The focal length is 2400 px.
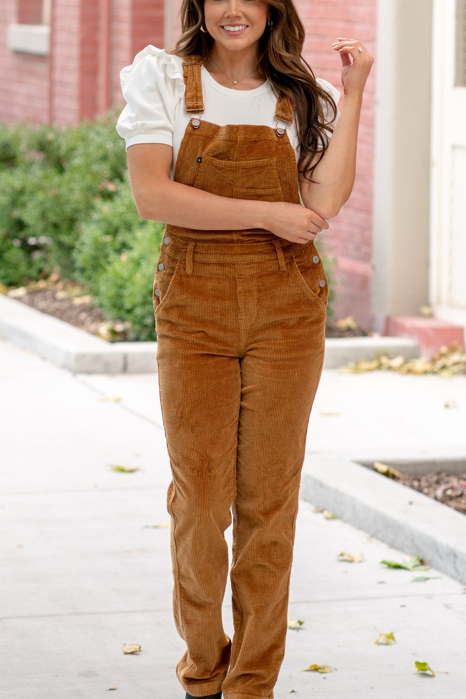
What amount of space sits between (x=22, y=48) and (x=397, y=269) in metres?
11.9

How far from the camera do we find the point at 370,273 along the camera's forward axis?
1556cm

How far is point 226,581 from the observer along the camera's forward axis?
6.00 m

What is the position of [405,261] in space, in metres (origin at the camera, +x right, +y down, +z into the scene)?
(1.09, -0.55, 15.11)

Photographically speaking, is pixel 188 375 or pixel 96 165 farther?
pixel 96 165

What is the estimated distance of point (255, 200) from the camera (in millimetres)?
5674

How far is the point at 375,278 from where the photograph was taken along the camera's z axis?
1538 cm

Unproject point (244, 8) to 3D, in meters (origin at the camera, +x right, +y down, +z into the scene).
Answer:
(0.03, -0.80, 5.59)

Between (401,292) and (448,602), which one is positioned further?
(401,292)

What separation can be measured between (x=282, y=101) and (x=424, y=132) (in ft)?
30.6

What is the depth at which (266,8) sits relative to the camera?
18.6 feet

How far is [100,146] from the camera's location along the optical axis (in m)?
18.4

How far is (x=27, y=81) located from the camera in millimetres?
26264

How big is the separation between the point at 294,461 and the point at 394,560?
9.12 ft

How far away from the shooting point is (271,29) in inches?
227

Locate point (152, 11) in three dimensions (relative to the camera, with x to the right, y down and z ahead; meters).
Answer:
(-0.72, -3.03, 21.43)

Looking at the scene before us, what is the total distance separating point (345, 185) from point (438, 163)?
922 centimetres

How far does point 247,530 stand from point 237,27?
1250 mm

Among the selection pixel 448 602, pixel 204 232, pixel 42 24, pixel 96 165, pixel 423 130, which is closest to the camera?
pixel 204 232

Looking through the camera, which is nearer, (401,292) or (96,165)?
(401,292)

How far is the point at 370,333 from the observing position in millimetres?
15564

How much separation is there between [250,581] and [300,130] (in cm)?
112

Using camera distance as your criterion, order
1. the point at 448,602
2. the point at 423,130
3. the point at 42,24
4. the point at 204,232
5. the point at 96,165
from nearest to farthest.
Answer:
the point at 204,232
the point at 448,602
the point at 423,130
the point at 96,165
the point at 42,24
